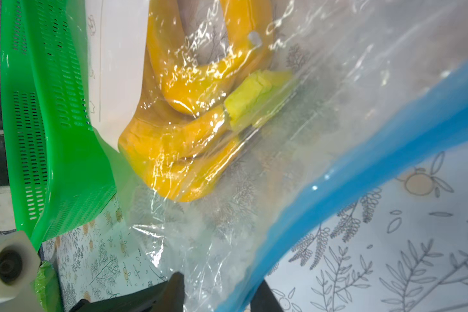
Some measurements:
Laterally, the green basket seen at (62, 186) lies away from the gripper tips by 13.7 cm to the left.
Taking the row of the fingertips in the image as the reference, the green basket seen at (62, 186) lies above it.
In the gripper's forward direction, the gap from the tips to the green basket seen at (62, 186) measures 10.2 cm.
